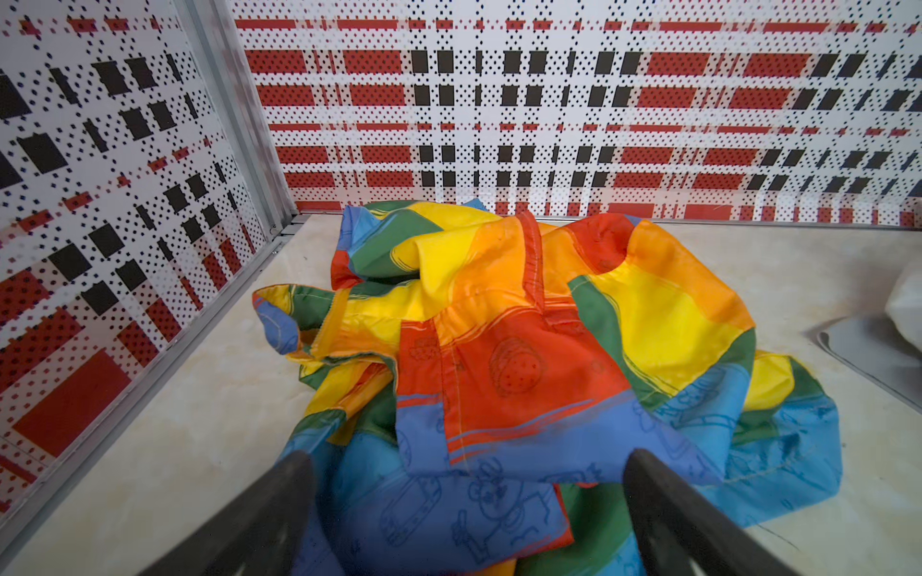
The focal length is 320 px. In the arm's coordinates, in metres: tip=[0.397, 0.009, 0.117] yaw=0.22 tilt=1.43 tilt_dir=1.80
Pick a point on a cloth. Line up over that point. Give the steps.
Cloth: pixel (524, 325)
Where the gripper would land: (468, 570)
Offset right in the image ~ 0.029 m
Offset up in the image ~ 0.071 m
Image right, in the arm's axes = (cos(yaw), sin(yaw)) = (cos(0.22), sin(0.22)) = (0.976, 0.218)
Image up, in the arm's axes = (-sin(yaw), cos(yaw)) = (-0.218, 0.976)
Move = offset right * image right + offset up * image up = 0.029 * (0.976, 0.218) + 0.071 * (-0.218, 0.976) = (0.013, 0.076) m
Goal = tip + move = (0.397, 0.009) + (0.013, 0.076) = (0.410, 0.085) m
Distance to move = sqrt(0.013**2 + 0.076**2) = 0.077 m
Lined up before the move (within 0.02 m)? 0.077 >= 0.02, so no
